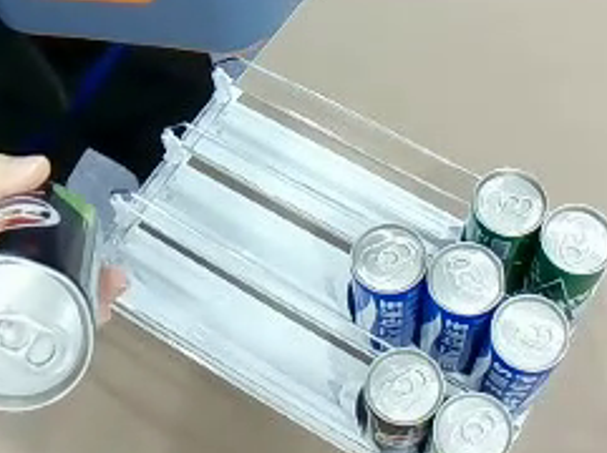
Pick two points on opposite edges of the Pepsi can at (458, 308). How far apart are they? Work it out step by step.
Real span: about 4.3 cm
Opposite edges: (426, 295), (487, 320)
Span in the image = sqrt((487 - 426)^2 + (320 - 295)^2) = 66 px
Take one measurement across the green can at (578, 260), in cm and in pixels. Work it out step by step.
Real span: about 4.7 cm
Opposite edges: (540, 239), (602, 273)
Span in the image = sqrt((602 - 540)^2 + (273 - 239)^2) = 71 px
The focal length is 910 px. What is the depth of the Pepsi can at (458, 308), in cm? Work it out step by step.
Depth = focal length * real span / span in the image = 910 * 4.3 / 66 = 59.3 cm
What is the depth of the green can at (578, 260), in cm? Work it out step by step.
Depth = focal length * real span / span in the image = 910 * 4.7 / 71 = 60.2 cm
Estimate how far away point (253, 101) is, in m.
0.82
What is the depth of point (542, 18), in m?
0.84
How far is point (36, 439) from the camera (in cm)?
69.6
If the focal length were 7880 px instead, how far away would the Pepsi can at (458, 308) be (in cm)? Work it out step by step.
Depth = focal length * real span / span in the image = 7880 * 4.3 / 66 = 513.4 cm
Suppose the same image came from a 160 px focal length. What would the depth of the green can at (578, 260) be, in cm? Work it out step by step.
Depth = focal length * real span / span in the image = 160 * 4.7 / 71 = 10.6 cm
